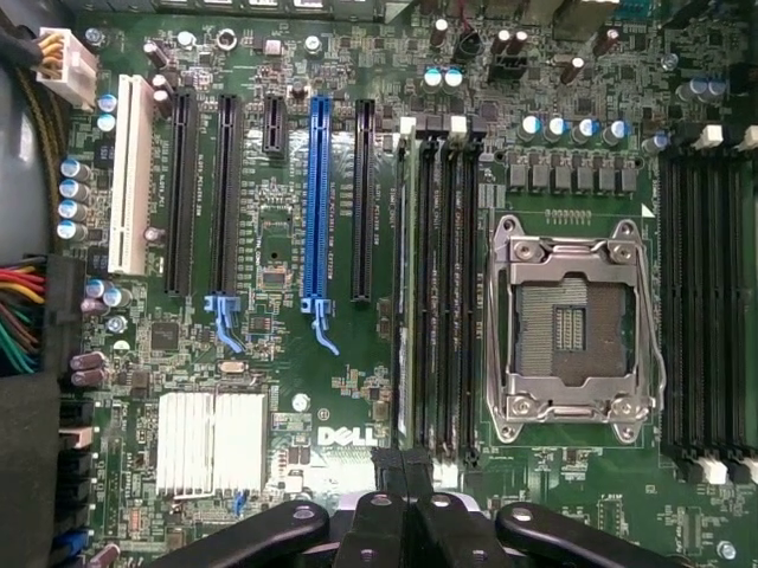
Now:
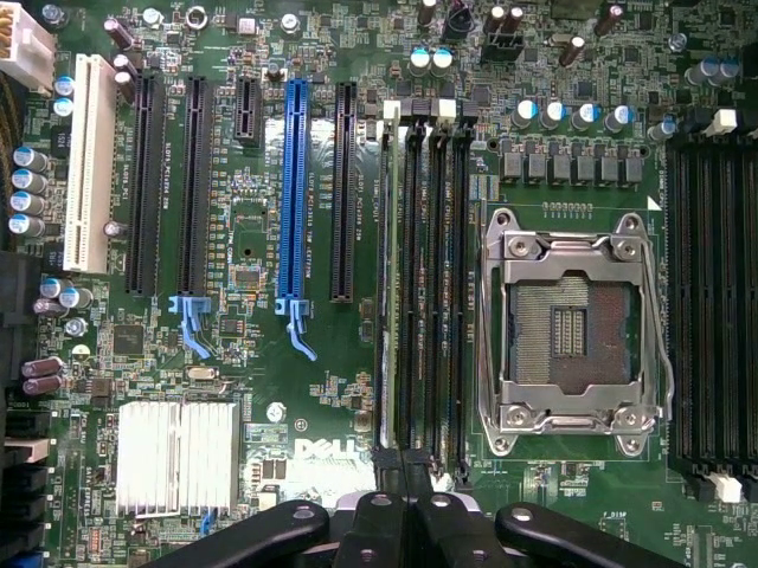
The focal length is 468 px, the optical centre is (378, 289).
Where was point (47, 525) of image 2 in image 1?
[92, 506]
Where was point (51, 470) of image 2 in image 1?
[95, 455]
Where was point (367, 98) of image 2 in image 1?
[384, 114]
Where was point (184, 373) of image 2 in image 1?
[216, 366]
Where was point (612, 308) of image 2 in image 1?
[609, 307]
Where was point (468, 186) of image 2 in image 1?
[477, 195]
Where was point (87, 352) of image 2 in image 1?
[126, 347]
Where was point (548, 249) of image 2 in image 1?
[551, 252]
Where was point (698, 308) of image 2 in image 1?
[688, 307]
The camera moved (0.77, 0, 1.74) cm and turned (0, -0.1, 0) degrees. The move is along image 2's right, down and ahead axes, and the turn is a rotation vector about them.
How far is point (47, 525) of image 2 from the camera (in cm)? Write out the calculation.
Match in image 1: (92, 506)
Lens distortion: small
Corrected for the turn = (92, 506) rotated by (0, 0.1, 0) degrees = (93, 506)
Shift in x = 93 - 47 = 46 px
Pixels from centre = 93 - 378 = -285 px
Depth = (focal length * move right - pixels from centre * move ahead) / shift = (468 * 0.77 - (-285) * 1.74) / 46 = (360.36 - (-495.9)) / 46 = 856.26 / 46 = 18.6 cm
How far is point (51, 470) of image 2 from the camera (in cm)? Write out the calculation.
Match in image 1: (95, 455)
Lens distortion: small
Corrected for the turn = (95, 455) rotated by (0, 0.1, 0) degrees = (96, 455)
Shift in x = 96 - 51 = 45 px
Pixels from centre = 96 - 378 = -282 px
Depth = (focal length * move right - pixels from centre * move ahead) / shift = (468 * 0.77 - (-282) * 1.74) / 45 = (360.36 - (-490.68)) / 45 = 851.04 / 45 = 18.9 cm
